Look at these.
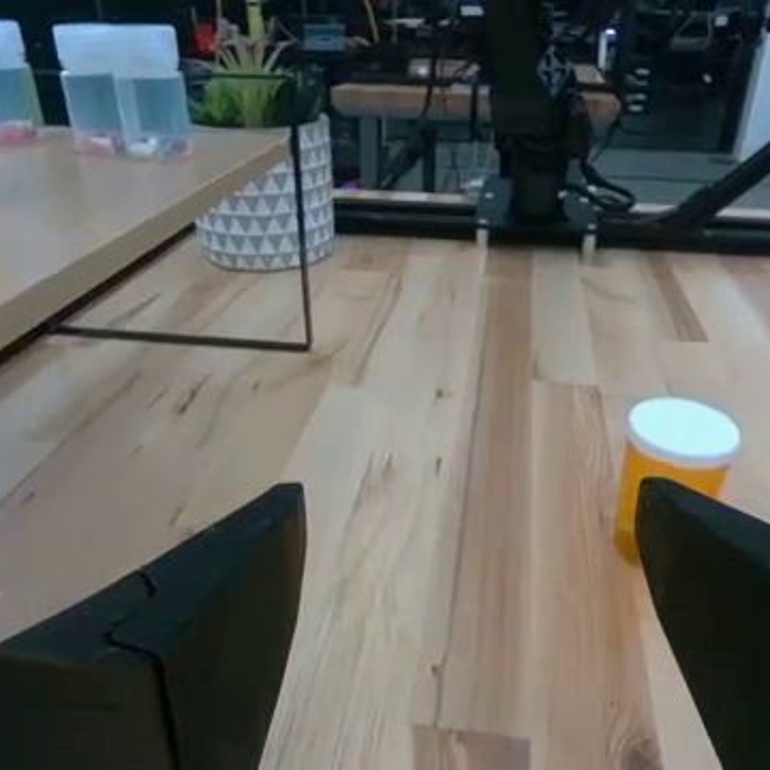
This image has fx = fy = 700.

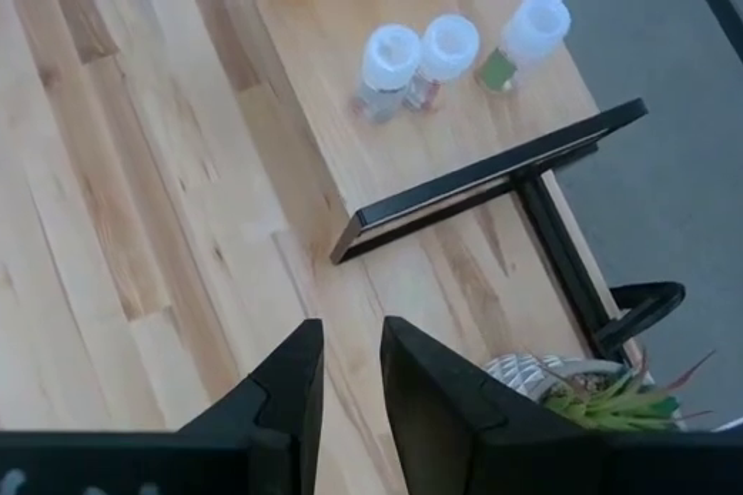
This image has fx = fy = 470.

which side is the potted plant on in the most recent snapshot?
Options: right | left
right
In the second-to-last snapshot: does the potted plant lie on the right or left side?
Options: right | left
left
